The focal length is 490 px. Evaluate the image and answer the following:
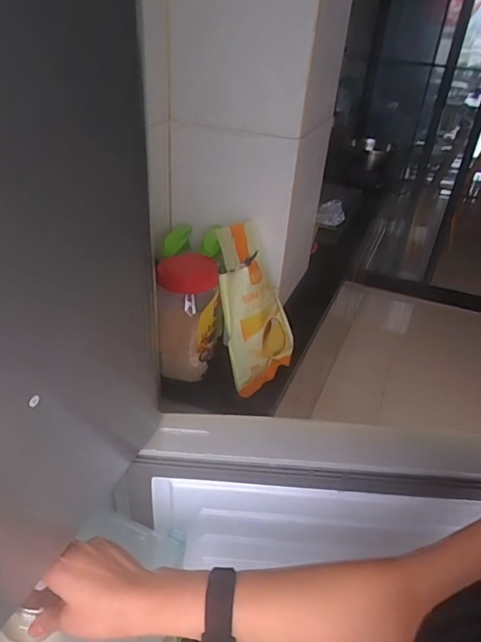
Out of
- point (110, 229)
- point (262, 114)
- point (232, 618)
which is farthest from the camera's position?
point (262, 114)

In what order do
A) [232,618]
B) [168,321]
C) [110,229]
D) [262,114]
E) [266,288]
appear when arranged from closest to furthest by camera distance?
1. [232,618]
2. [110,229]
3. [168,321]
4. [266,288]
5. [262,114]

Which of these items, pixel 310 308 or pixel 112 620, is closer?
pixel 112 620

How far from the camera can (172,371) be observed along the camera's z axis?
92.6cm

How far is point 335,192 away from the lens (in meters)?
2.254

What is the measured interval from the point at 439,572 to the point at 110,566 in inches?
10.37

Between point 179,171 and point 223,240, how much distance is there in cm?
28.0

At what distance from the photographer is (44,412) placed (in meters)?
0.524

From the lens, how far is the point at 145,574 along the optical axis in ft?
1.335

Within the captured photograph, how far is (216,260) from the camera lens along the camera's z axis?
3.082ft

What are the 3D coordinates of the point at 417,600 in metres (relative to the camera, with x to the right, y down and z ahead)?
(0.124, 0.196, 0.335)

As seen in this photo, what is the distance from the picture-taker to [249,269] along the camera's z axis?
2.931 ft

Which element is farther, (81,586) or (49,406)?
(49,406)

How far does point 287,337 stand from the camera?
102.7 centimetres

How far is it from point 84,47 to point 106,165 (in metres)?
0.101

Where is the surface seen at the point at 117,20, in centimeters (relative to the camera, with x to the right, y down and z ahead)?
(-8.6, -20.9, 35.5)

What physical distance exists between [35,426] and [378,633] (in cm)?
38.4

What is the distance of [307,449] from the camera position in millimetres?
529

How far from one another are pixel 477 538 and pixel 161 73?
884 mm

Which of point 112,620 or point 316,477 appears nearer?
point 112,620

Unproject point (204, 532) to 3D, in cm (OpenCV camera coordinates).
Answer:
(-4.2, 25.1, 56.6)

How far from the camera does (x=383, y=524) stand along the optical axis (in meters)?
0.552

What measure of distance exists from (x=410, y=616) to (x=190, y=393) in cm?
76.6
